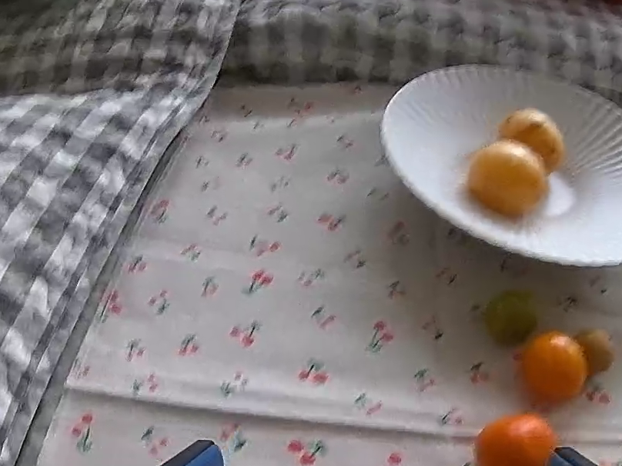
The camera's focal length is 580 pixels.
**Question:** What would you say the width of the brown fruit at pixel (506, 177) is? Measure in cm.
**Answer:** 5 cm

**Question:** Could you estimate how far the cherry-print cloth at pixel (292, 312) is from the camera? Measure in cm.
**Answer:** 31 cm

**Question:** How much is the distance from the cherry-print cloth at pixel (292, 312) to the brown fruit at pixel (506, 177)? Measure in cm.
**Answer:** 15 cm

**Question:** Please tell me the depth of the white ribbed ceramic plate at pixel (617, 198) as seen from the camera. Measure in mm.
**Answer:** 365 mm

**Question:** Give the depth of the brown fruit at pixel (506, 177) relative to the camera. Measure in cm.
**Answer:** 33 cm

